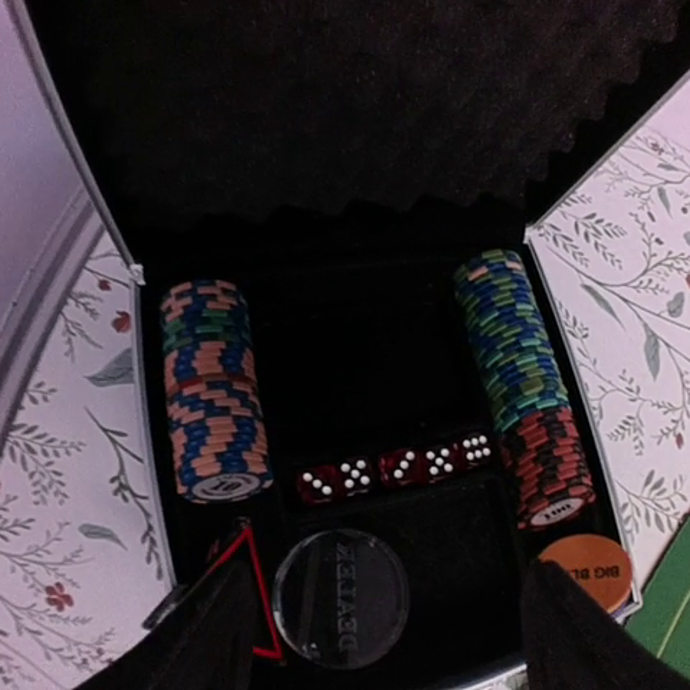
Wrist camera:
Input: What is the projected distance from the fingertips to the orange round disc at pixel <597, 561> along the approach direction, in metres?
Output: 0.071 metres
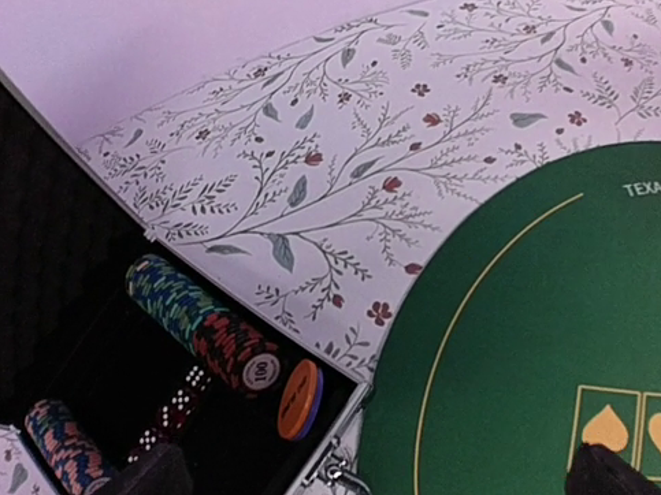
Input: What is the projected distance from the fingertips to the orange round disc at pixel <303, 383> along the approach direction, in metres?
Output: 0.131 metres
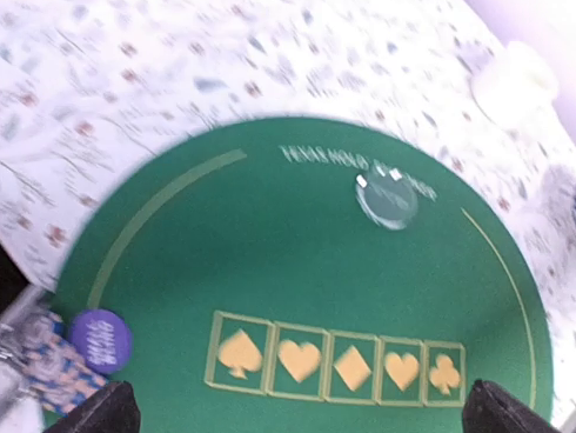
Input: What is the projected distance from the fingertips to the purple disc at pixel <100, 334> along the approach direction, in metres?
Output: 0.125 metres
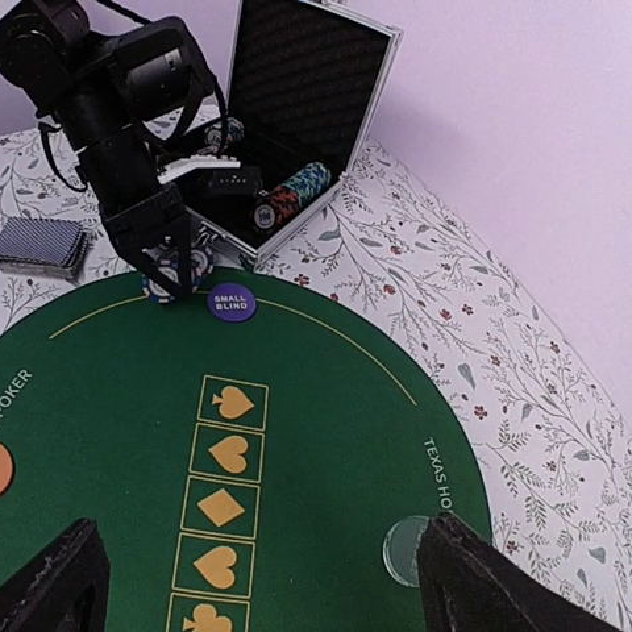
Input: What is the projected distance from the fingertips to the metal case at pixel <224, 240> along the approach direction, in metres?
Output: 0.377 metres
